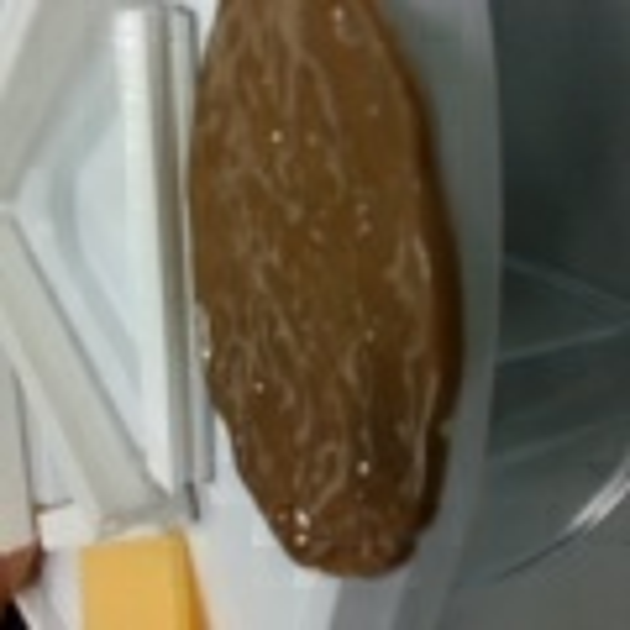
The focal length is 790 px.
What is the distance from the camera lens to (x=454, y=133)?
8.6 centimetres

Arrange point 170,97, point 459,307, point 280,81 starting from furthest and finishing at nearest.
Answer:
point 170,97, point 280,81, point 459,307

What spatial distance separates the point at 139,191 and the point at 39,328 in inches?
2.00

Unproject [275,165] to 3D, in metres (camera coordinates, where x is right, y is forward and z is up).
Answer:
(-0.008, 0.093, 0.020)

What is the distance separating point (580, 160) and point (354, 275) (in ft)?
0.407

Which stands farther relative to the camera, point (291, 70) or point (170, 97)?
point (170, 97)

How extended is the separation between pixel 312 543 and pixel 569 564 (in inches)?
5.34

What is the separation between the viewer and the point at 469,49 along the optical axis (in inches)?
3.39

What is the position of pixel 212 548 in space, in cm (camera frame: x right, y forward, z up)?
(-2.4, 15.0, -3.9)

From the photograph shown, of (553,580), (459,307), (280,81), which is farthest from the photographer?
(553,580)

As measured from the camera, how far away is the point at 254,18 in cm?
9.2

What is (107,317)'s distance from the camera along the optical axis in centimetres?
16.3

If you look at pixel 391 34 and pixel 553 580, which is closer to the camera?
pixel 391 34

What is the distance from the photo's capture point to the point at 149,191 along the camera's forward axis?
0.404ft

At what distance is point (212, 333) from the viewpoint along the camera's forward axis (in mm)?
124

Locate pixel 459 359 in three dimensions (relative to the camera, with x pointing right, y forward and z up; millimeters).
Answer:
(10, 67, -2)

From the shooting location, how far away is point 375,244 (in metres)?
0.073

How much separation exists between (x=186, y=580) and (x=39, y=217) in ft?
0.273

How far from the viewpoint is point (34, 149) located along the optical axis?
0.528ft

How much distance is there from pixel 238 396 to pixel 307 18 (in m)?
0.056

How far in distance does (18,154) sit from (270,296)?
0.089 metres

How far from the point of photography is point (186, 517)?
0.500 feet

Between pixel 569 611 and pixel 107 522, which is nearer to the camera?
pixel 107 522
